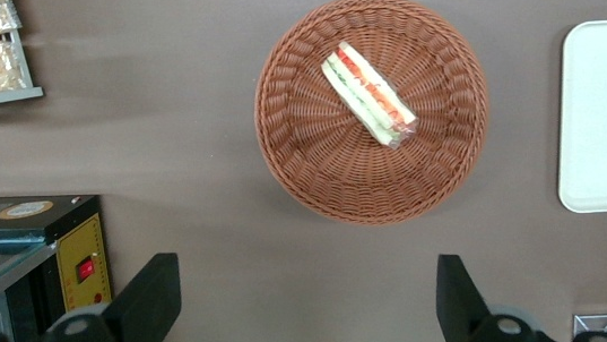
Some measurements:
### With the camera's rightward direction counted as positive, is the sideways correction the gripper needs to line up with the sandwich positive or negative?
positive

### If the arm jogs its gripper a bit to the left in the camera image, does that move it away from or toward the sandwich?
away from

